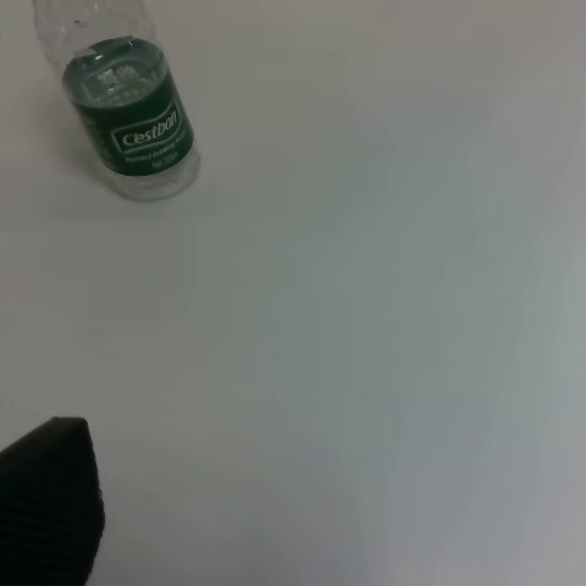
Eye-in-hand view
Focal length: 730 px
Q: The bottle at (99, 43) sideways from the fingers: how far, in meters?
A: 0.142 m left
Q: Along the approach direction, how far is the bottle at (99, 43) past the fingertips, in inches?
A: ~10.9 in
